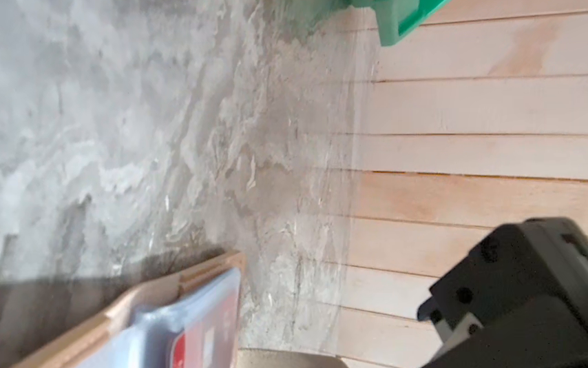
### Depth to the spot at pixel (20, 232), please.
68 mm

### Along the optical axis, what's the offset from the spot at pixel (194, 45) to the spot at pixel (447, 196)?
635 mm

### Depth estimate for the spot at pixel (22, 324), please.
69 mm

